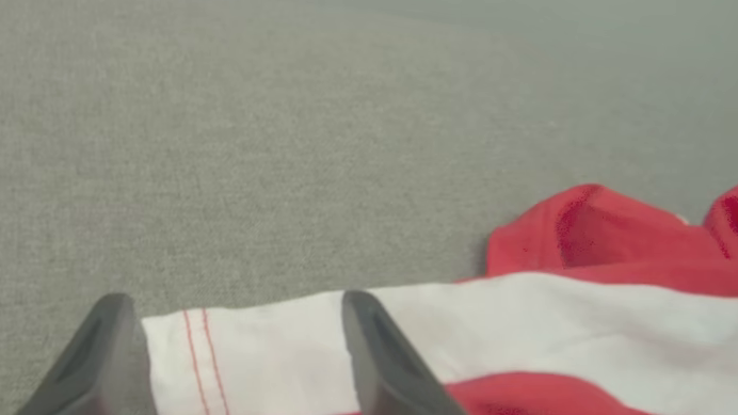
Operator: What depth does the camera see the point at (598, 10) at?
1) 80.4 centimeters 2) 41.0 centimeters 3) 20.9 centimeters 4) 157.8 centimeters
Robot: 1) 80.4 centimeters
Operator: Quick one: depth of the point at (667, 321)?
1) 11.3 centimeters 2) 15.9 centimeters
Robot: 2) 15.9 centimeters
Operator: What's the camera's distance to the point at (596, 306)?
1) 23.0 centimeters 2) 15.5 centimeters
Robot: 2) 15.5 centimeters
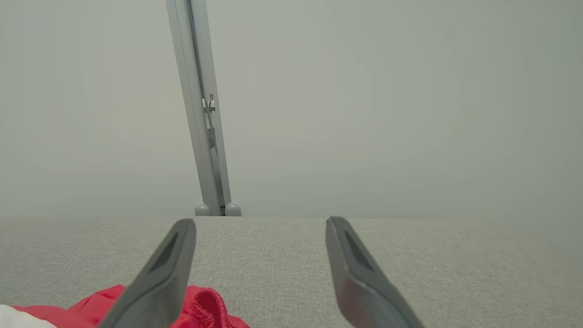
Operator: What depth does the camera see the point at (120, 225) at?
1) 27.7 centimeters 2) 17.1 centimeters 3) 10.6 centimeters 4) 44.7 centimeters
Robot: 4) 44.7 centimeters
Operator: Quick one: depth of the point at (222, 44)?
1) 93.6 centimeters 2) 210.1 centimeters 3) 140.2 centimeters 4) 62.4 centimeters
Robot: 4) 62.4 centimeters
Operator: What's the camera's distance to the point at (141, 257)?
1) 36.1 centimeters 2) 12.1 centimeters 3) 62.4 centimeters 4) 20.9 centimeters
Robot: 1) 36.1 centimeters
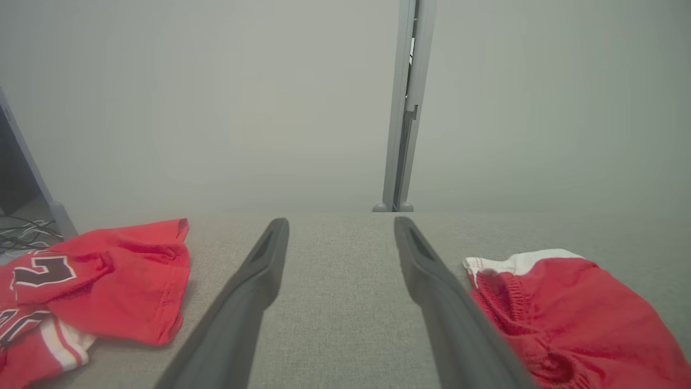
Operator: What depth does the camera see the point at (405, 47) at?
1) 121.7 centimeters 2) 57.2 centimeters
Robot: 2) 57.2 centimeters
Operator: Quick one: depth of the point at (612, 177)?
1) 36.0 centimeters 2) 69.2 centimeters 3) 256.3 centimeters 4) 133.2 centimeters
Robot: 2) 69.2 centimeters
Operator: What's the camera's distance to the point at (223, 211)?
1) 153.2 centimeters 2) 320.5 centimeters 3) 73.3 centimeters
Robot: 3) 73.3 centimeters
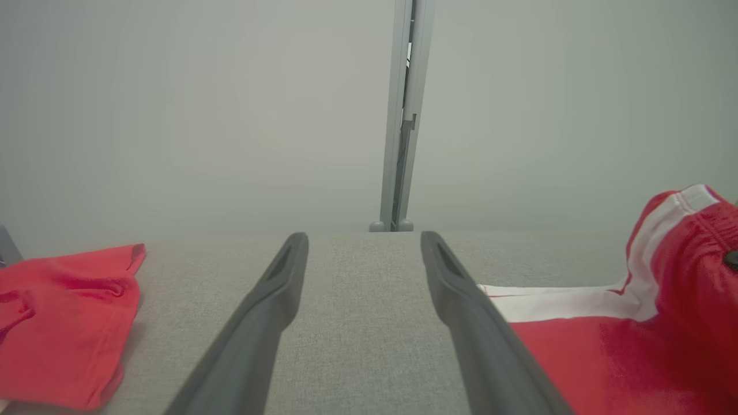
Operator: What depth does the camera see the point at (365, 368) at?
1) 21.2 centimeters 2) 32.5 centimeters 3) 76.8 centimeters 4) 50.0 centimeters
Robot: 1) 21.2 centimeters
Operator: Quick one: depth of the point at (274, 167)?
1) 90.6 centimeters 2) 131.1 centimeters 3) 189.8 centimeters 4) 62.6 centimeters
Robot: 4) 62.6 centimeters
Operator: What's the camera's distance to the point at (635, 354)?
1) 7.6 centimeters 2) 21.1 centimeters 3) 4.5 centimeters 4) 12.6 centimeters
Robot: 2) 21.1 centimeters
